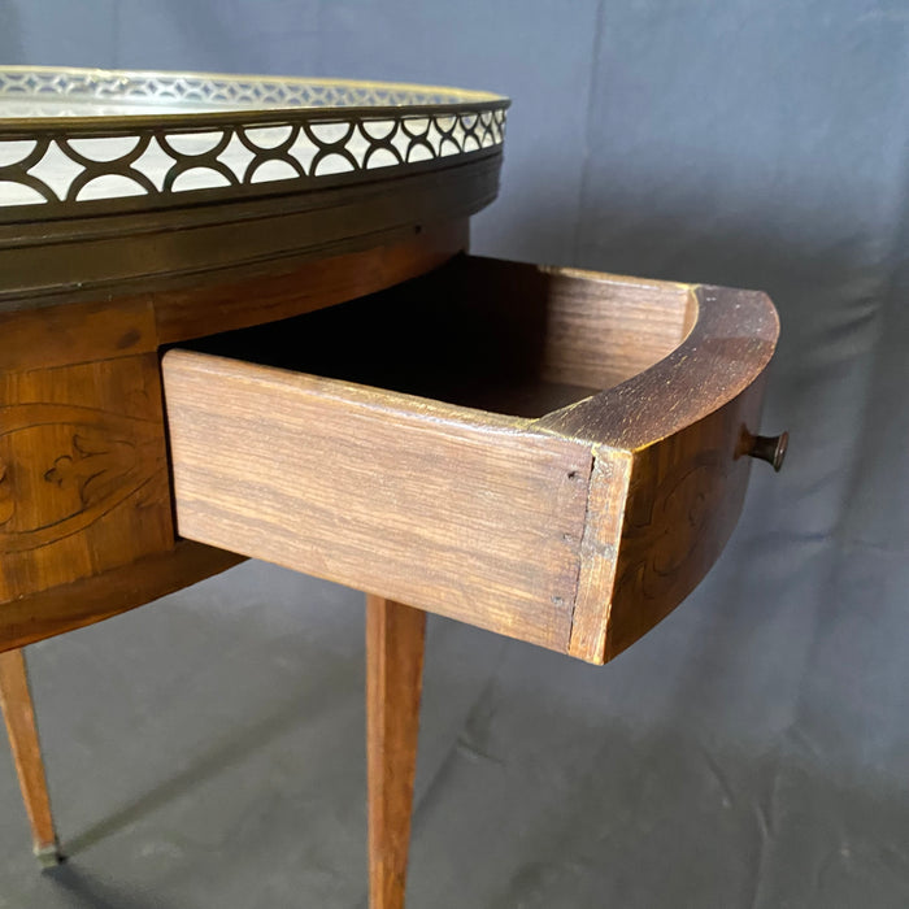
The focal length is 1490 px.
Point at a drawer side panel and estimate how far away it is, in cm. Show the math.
Location: (382, 491)
Edge pixels: (168, 417), (577, 557)
Size in the image = sqrt((577 - 168)^2 + (557 - 417)^2) = 432 px
Physical size: about 15.5 cm
Depth = focal length * physical size / size in the image = 1490 * 15.5 / 432 = 53.5 cm
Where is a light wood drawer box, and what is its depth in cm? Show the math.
Location: (485, 443)
Edge pixels: (173, 448), (749, 443)
Size in the image = sqrt((749 - 173)^2 + (448 - 443)^2) = 576 px
Physical size: about 21.3 cm
Depth = focal length * physical size / size in the image = 1490 * 21.3 / 576 = 55.1 cm
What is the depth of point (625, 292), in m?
0.720
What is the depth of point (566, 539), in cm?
50.3
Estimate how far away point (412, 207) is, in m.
0.658
